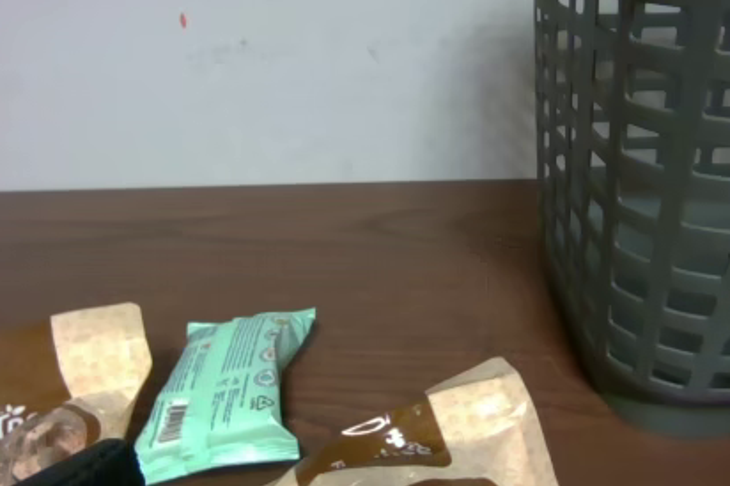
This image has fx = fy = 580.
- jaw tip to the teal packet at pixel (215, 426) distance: 221mm
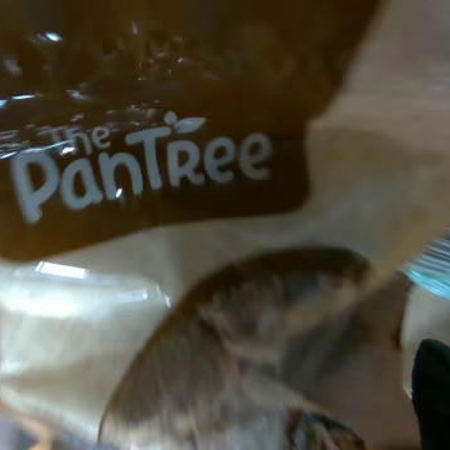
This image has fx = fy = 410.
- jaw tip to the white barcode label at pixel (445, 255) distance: 81mm
